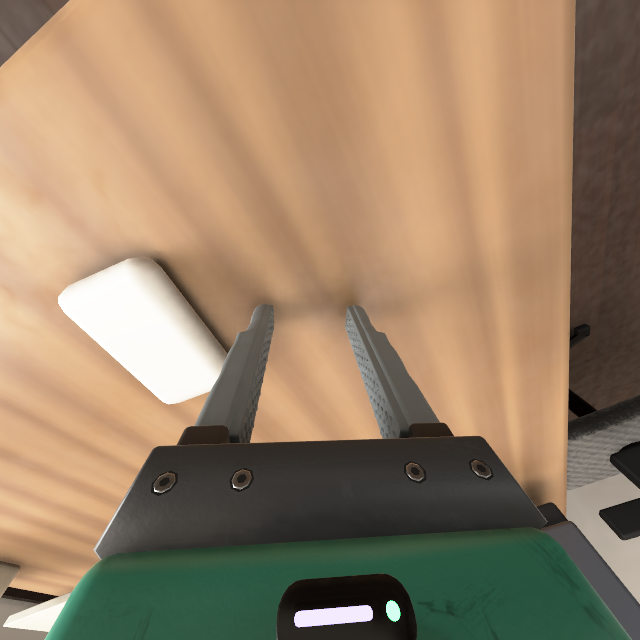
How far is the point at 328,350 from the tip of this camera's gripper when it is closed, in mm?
39

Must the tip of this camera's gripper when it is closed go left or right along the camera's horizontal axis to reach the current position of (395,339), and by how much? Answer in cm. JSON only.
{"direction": "right", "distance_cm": 6.6}

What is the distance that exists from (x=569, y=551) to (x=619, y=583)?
0.034m

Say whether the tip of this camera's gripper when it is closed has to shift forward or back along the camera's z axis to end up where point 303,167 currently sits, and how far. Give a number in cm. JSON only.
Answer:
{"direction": "back", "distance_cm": 3.8}

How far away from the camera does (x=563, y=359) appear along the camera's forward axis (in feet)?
0.744

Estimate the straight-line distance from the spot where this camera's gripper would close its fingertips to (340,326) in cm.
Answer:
2.8

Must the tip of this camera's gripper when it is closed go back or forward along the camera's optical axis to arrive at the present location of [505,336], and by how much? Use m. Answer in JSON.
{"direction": "forward", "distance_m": 0.037}

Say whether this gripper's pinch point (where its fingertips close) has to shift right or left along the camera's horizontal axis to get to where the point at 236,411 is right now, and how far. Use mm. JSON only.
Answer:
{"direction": "left", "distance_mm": 21}

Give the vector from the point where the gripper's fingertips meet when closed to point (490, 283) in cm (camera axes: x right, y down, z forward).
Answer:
(12.8, -2.4, 1.0)

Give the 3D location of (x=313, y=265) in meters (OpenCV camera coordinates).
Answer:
(-0.004, -0.035, 0.158)

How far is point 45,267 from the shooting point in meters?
0.142

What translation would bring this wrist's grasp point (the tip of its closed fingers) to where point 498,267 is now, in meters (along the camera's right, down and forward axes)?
(0.130, -0.034, 0.004)

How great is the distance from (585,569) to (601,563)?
0.016 metres

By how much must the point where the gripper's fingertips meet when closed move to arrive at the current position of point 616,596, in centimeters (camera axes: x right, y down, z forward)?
(28.4, 26.1, 6.5)

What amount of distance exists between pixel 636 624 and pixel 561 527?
70 millimetres

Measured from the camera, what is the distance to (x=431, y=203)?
146 millimetres

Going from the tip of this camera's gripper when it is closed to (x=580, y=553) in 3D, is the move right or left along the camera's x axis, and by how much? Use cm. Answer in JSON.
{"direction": "right", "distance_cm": 27.9}

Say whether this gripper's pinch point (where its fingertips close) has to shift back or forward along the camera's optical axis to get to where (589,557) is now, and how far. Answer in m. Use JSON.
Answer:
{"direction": "forward", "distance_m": 0.087}

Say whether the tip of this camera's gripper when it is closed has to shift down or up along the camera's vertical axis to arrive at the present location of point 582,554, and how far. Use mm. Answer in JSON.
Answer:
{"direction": "down", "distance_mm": 247}

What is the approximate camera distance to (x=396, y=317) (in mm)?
184
